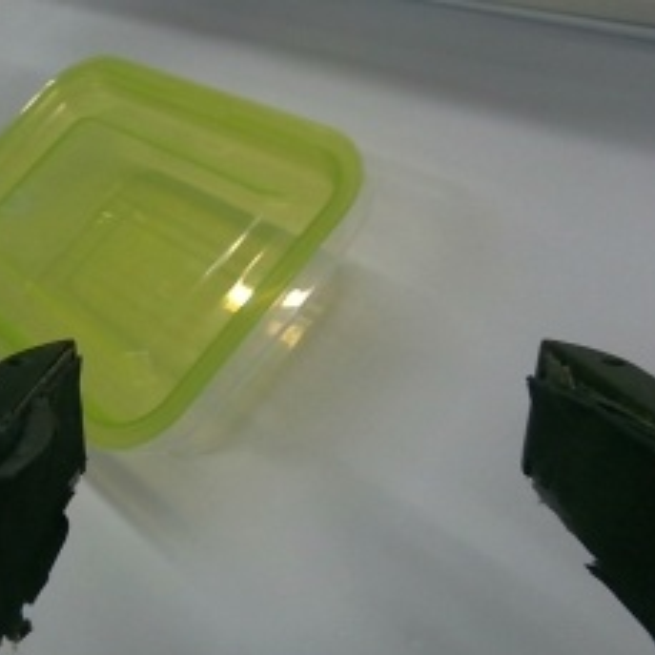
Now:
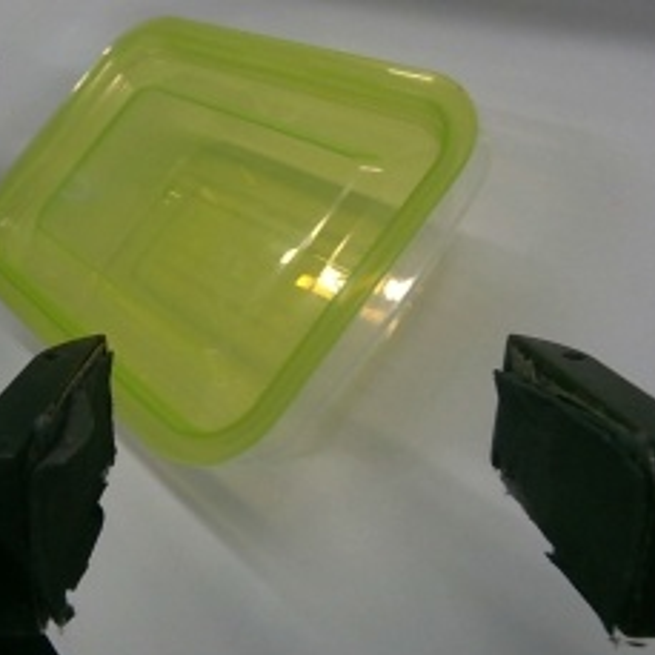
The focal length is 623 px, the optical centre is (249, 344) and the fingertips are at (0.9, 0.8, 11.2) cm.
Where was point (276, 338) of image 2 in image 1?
[187, 344]
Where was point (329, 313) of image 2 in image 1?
[233, 323]
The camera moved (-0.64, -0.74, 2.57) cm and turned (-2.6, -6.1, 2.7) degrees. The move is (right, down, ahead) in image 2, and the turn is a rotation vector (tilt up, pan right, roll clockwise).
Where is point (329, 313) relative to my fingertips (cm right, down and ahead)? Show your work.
Same point in image 1: (233, 323)
Lens distortion: small
Without the rotation = (233, 323) rotated by (2.6, 6.1, -2.7) degrees = (298, 294)
Shift in x = 298 - 329 = -31 px
Pixels from centre = 298 - 249 = 49 px
Depth = (focal length · move right - pixels from centre · move ahead) / shift = (623 · (-0.64) - 49 · 2.57) / (-31) = (-398.72 - 125.93) / (-31) = -524.65 / (-31) = 16.9 cm
Right of the camera = (x - centre x) · depth / focal length = (329 - 249) · 16.9 / 623 = 2.2 cm
Down from the camera = (y - centre y) · depth / focal length = (313 - 344) · 16.9 / 623 = -0.8 cm
From the fingertips = (right, down, depth) - fingertips = (2.2, -0.8, 16.9) - (0.9, 0.8, 11.2) = (1.3, -1.6, 5.7) cm
Would the fingertips close on that exact spot? no
